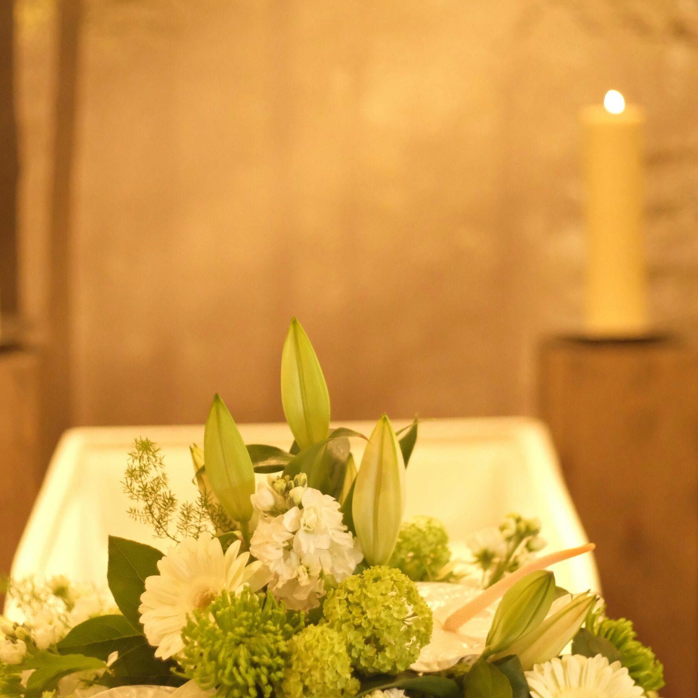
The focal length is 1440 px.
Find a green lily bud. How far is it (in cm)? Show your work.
Position in the image: (379, 494)
Edges: (375, 563), (383, 415)
Apparent size = √((383 − 375)² + (563 − 415)²) = 148 px
Real size ≈ 9.1 cm
Depth = focal length × real size ÷ apparent size = 1440 × 9.1 ÷ 148 = 88.5 cm
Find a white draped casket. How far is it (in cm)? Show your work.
Position in the image: (434, 481)
Edges: (36, 498), (562, 481)
Apparent size = √((562 − 36)² + (498 − 481)²) = 526 px
Real size ≈ 59.6 cm
Depth = focal length × real size ÷ apparent size = 1440 × 59.6 ÷ 526 = 163.2 cm
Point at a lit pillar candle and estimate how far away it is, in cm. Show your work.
Position in the image: (615, 218)
Edges: (613, 90), (617, 335)
Apparent size = √((617 − 613)² + (335 − 90)²) = 245 px
Real size ≈ 31.2 cm
Depth = focal length × real size ÷ apparent size = 1440 × 31.2 ÷ 245 = 183.4 cm
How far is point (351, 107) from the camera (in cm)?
217.7
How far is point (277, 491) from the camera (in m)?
0.886
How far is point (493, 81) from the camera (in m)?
2.160
